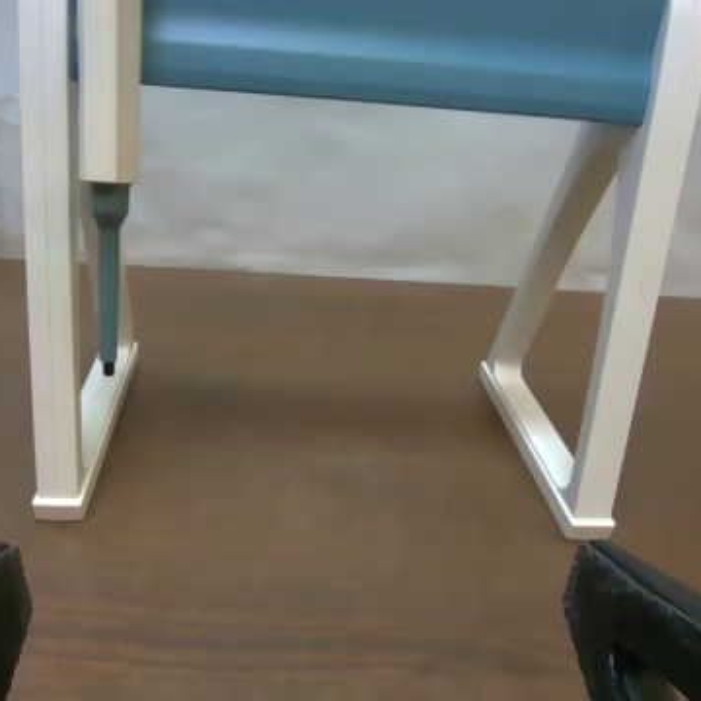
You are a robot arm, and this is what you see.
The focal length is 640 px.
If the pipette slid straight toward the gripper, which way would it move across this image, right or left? right
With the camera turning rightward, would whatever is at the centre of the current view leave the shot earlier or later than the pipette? later
